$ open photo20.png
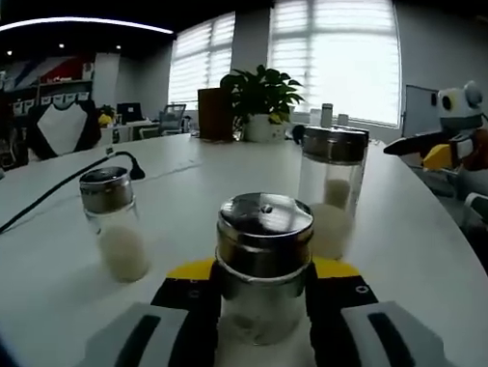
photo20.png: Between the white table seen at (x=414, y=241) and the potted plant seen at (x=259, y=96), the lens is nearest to the white table.
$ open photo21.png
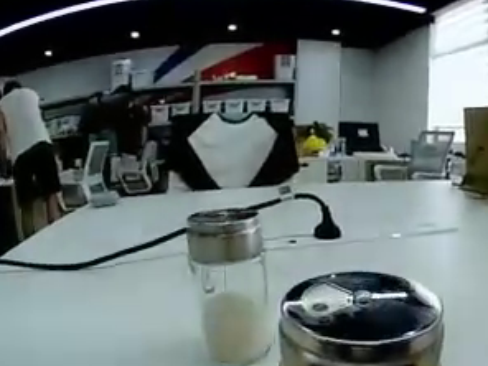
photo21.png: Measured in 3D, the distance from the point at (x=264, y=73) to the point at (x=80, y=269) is 193.8 inches.
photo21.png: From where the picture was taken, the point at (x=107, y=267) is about 15.3 inches away.
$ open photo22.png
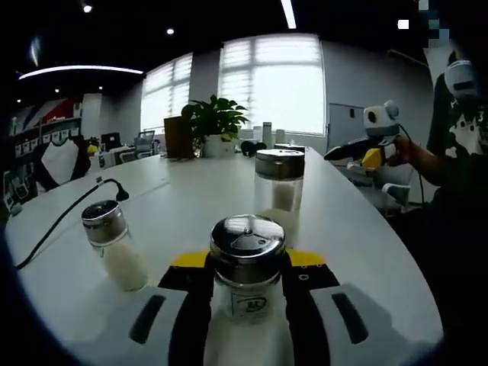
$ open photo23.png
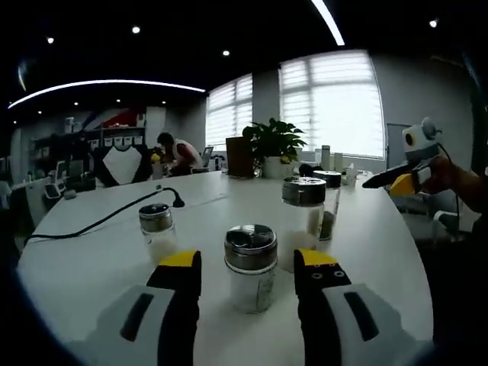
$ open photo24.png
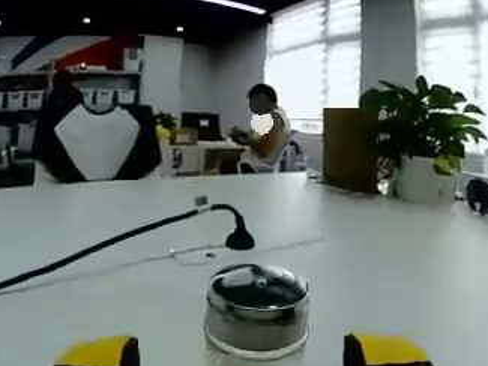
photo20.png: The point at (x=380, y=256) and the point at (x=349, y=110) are 90.0 inches apart.
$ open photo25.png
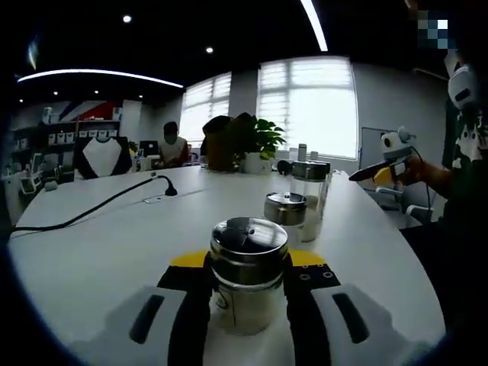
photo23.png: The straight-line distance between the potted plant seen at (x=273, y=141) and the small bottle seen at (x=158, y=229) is 32.9 inches.
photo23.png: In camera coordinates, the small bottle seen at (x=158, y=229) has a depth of 6.3 inches.
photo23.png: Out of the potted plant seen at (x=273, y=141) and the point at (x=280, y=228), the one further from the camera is the potted plant seen at (x=273, y=141).
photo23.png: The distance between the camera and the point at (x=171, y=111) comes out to 175.0 inches.
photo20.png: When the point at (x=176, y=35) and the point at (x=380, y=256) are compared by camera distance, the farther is the point at (x=176, y=35).
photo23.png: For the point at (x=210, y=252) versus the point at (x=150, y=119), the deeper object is the point at (x=150, y=119).
